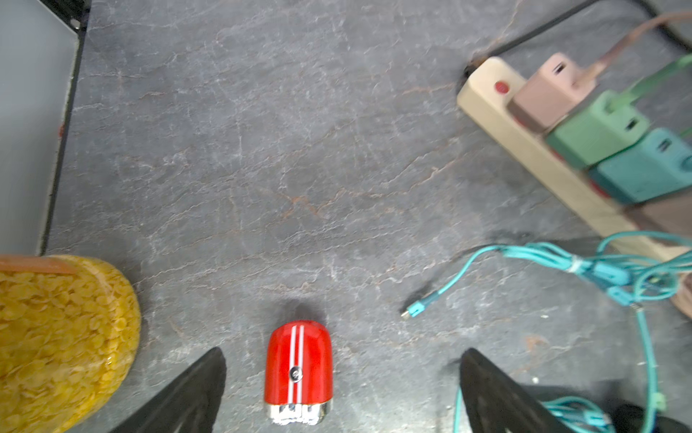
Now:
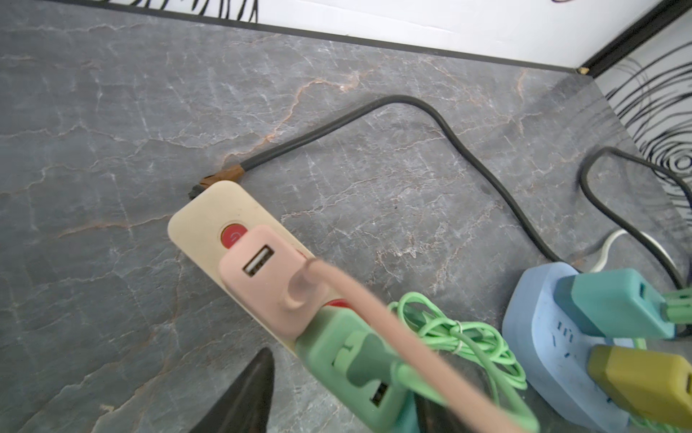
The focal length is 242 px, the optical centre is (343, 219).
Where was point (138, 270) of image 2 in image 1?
[437, 112]
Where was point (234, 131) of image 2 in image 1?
[476, 37]
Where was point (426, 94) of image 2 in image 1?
out of view
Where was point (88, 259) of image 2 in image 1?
[415, 105]
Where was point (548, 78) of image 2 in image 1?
out of view
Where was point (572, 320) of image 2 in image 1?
out of view
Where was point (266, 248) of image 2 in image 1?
[563, 63]
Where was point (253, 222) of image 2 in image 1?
[511, 80]
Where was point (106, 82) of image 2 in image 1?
[405, 14]
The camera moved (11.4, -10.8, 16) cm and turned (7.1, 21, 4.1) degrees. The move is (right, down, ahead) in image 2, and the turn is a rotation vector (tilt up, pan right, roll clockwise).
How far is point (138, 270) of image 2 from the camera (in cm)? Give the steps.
Same point in image 1: (437, 112)
Lens distortion: small, but non-square pixels can throw off triangulation
Depth by eye ~ 14.3 cm
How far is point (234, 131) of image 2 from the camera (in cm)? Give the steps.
Same point in image 1: (476, 37)
Lens distortion: small, but non-square pixels can throw off triangulation
Depth by eye ~ 19.2 cm
